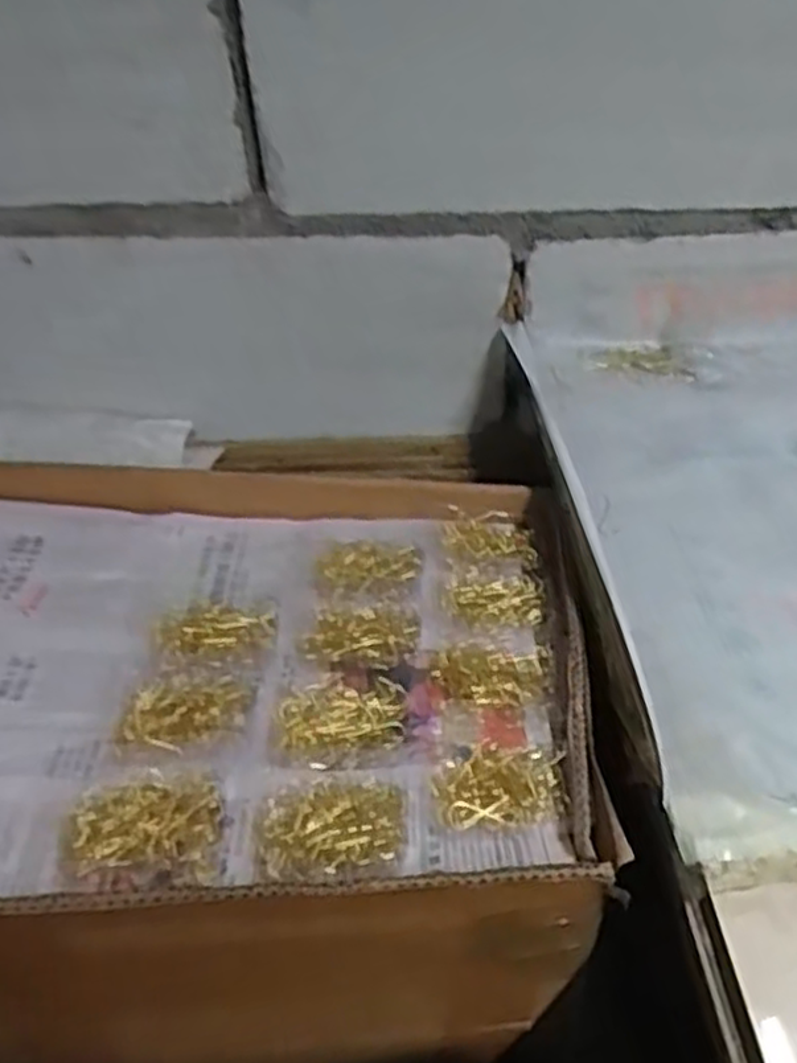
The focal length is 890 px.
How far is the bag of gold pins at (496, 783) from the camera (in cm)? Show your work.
Edge pixels: (431, 793), (561, 780)
Actual size: about 6.8 cm
Size in pixels = sqrt((561 - 431)^2 + (793 - 780)^2) = 131 px
Depth = focal length * actual size / size in pixels = 890 * 6.8 / 131 = 46.2 cm
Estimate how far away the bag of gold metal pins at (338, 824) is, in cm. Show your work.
Edge pixels: (253, 836), (405, 822)
Actual size: about 7.4 cm
Size in pixels = sqrt((405 - 253)^2 + (836 - 822)^2) = 153 px
Depth = focal length * actual size / size in pixels = 890 * 7.4 / 153 = 43.0 cm
